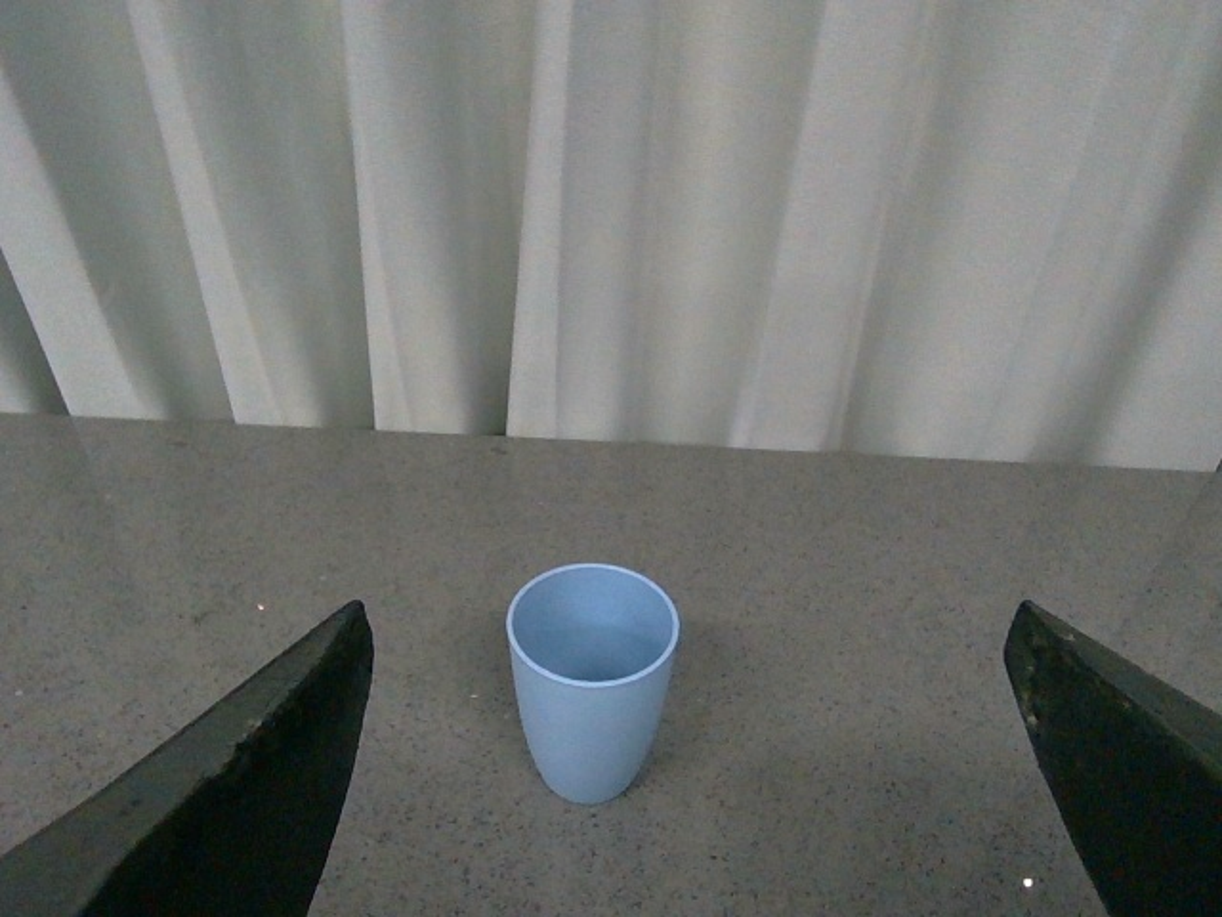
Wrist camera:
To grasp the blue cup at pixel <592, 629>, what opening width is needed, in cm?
6.8
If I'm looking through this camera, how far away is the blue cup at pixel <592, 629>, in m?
0.394
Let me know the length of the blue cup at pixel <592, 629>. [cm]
11.2
